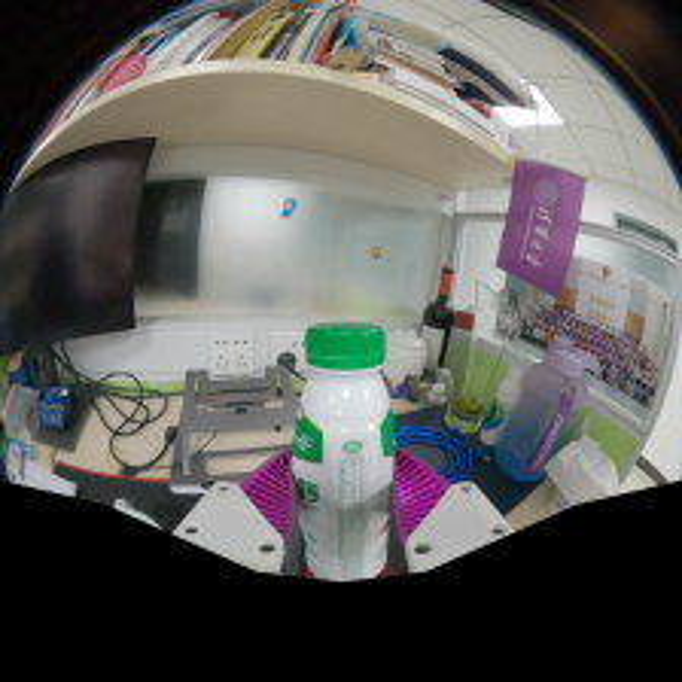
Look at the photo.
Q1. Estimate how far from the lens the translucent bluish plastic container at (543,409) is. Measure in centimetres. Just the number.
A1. 28.2

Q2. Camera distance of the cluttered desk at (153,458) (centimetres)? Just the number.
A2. 27.1

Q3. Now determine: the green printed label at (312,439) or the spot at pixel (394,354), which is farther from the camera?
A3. spot at pixel (394,354)

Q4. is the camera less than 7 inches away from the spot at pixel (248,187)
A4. no

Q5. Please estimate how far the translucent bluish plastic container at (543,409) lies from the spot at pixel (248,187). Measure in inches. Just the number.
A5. 23.3

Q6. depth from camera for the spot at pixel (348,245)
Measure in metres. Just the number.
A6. 0.513

